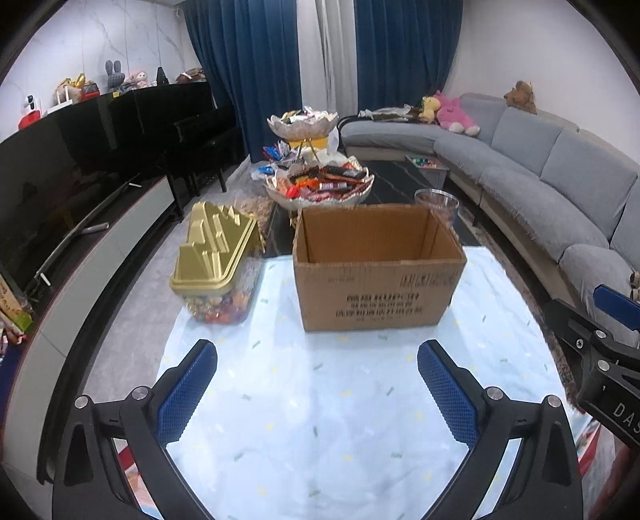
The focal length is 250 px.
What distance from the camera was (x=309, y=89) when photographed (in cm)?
196.5

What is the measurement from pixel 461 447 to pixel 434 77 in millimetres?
3001

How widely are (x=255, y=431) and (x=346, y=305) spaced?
0.218 metres

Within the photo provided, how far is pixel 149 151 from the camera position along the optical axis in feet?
4.206

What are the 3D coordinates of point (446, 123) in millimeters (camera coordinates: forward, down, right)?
(1743, -1369, 1196)

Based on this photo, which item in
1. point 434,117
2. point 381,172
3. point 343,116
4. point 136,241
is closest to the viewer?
point 381,172

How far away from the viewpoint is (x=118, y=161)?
1130 mm

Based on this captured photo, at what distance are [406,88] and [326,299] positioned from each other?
2738 millimetres

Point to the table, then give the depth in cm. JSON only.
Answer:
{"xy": [320, 420], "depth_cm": 28.6}

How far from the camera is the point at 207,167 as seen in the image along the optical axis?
1.790m

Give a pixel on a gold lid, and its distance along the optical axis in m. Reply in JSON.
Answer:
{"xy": [213, 250], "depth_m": 0.371}

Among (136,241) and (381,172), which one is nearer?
(381,172)

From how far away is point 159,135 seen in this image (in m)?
1.218

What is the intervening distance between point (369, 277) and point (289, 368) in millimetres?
181

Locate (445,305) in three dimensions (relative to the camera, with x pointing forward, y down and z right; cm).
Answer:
(33.9, 5.2, 19.5)

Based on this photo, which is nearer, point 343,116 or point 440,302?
point 440,302

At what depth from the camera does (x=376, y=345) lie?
368 millimetres

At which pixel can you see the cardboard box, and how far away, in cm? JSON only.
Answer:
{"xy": [378, 266], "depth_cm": 28.7}

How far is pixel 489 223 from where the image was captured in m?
1.236

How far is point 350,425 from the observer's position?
0.910 feet
